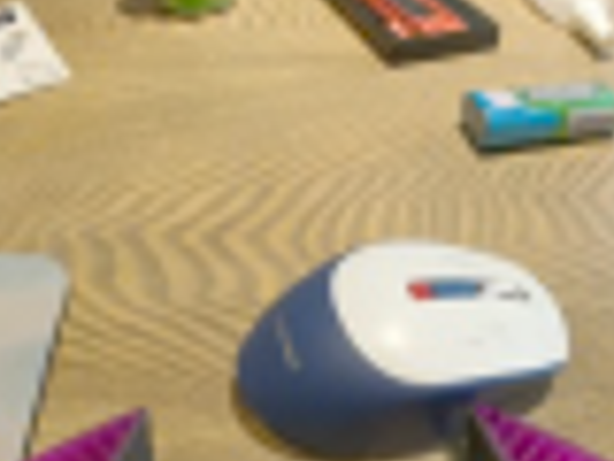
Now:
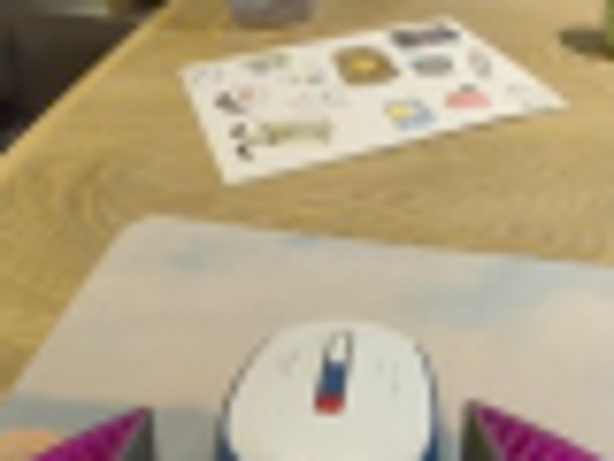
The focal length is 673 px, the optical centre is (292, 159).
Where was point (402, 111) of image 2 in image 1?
out of view
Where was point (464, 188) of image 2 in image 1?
out of view
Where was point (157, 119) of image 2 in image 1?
out of view
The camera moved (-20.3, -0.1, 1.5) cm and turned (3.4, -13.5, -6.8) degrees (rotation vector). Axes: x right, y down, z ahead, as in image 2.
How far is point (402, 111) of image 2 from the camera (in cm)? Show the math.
Match in image 1: out of view, so can't triangulate
Estimated depth ≈ 40.3 cm
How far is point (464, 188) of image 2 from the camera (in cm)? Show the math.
Match in image 1: out of view, so can't triangulate
Estimated depth ≈ 33.2 cm
